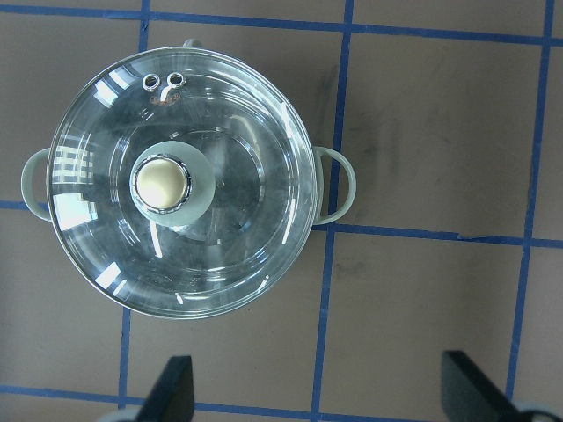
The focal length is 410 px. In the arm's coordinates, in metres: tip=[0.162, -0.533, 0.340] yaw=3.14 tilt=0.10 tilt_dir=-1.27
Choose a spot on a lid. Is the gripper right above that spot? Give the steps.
Lid: pixel (182, 185)
Going straight down, the gripper lands at: (302, 258)
Offset right in the picture ≈ -0.091 m
Offset up in the picture ≈ 0.080 m
Picture right, in the arm's axes = (cos(yaw), sin(yaw)) = (cos(3.14), sin(3.14)) = (-1.000, 0.002)
Picture up, in the arm's axes = (-sin(yaw), cos(yaw)) = (-0.002, -1.000)
Move = offset right × picture right + offset up × picture up = -0.091 × (-1.000, 0.002) + 0.080 × (-0.002, -1.000) = (0.091, -0.080) m
Goal = tip + move = (0.162, -0.533) + (0.091, -0.080) = (0.253, -0.613) m
Distance to move = √(0.091² + (-0.080)²) = 0.121 m
Lined up (within 0.02 m)? 0.121 ≥ 0.02, so no
